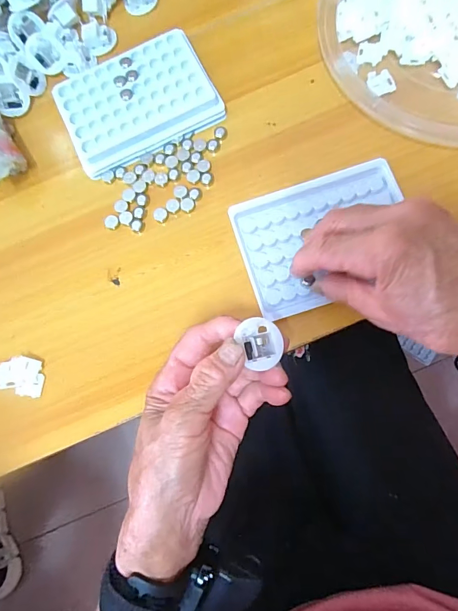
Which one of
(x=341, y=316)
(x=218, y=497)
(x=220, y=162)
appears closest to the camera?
(x=218, y=497)

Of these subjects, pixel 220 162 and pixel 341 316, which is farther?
pixel 220 162

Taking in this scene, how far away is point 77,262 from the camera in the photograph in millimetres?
316

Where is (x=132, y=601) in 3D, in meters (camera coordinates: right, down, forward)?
(-0.053, 0.162, 0.213)

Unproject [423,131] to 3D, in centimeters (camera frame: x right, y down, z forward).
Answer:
(15.3, -13.7, 30.7)

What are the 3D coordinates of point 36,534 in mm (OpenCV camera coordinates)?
(-370, 441, 747)

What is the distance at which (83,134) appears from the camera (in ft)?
1.043

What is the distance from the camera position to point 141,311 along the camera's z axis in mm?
304

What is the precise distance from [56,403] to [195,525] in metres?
0.138

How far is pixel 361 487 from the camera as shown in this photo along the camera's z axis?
1.210 feet

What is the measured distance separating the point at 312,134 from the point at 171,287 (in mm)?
172

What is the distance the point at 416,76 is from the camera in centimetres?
31.5

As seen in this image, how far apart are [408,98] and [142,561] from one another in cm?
38.2

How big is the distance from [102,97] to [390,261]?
0.887 feet

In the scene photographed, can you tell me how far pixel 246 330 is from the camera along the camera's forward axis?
0.246 metres

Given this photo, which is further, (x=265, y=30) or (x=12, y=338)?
(x=265, y=30)

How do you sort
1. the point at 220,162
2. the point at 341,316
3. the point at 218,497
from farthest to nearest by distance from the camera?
the point at 220,162, the point at 341,316, the point at 218,497

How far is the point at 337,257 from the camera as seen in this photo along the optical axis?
0.226 metres

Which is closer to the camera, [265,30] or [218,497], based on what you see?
[218,497]

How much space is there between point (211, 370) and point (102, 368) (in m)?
0.110

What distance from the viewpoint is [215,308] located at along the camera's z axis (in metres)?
0.299

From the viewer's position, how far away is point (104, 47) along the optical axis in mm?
346

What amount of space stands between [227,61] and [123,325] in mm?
241
